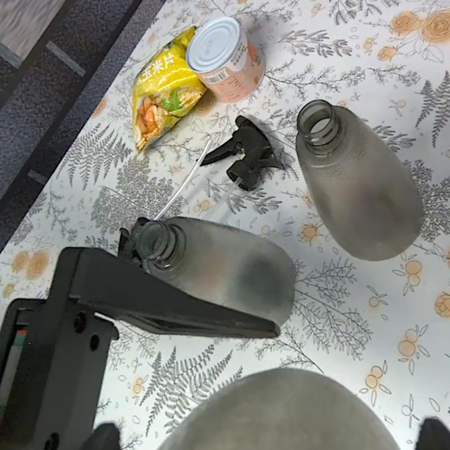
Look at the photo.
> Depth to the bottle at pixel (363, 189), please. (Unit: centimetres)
31.8 centimetres
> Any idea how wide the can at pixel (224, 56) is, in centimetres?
9.5 centimetres
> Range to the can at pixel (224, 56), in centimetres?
51.0 centimetres
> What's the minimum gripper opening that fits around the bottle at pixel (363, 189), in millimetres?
65 millimetres
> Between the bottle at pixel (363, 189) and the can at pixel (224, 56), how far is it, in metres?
0.263 metres
